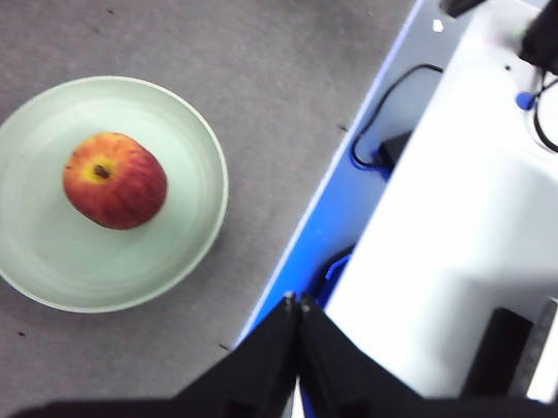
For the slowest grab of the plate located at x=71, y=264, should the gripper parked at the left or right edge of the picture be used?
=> Right.
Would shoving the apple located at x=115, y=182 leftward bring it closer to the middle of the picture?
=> No.
